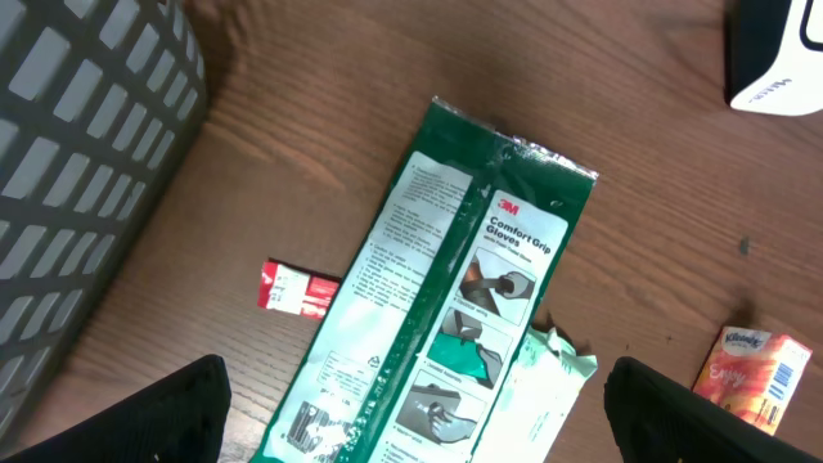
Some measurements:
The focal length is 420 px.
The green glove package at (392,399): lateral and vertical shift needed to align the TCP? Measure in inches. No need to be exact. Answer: The offset is 1 in to the left and 6 in down.
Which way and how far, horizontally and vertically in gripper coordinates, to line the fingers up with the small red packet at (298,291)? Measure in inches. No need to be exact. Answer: To line the gripper up with the small red packet at (298,291) in its own frame, it should move 3 in to the left and 4 in down.
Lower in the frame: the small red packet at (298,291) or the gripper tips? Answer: The gripper tips are lower in the frame.
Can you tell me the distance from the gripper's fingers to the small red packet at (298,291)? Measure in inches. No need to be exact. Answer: I'd put it at 9 in.
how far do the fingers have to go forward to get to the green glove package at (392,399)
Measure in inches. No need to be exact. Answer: Roughly 5 in ahead of the tips.
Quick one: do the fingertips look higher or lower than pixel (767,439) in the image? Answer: In the image, the fingertips appear higher than pixel (767,439).
